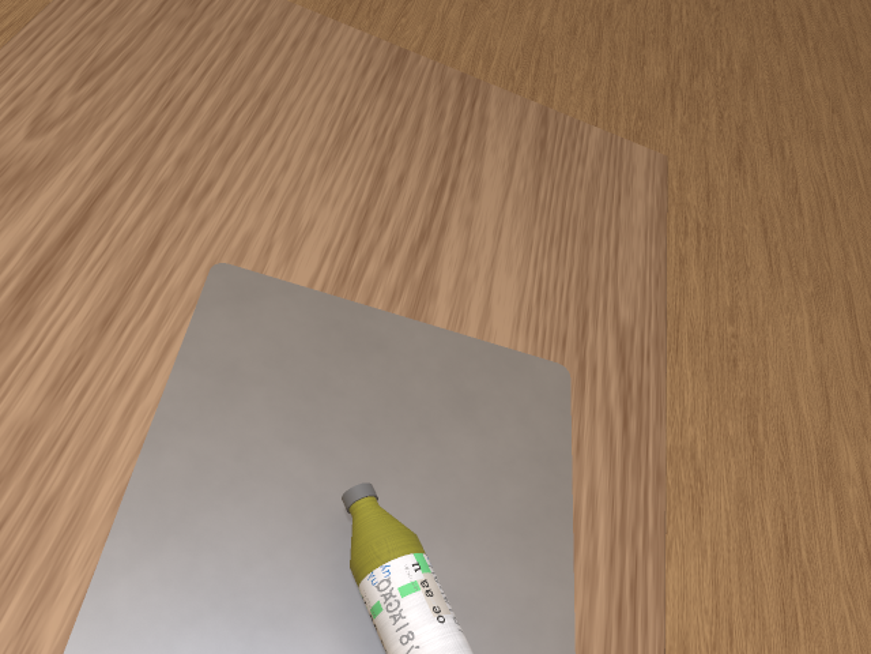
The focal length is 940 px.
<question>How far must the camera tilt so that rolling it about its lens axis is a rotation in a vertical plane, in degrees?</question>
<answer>44</answer>
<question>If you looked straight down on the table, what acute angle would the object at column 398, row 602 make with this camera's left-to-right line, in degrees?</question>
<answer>64</answer>
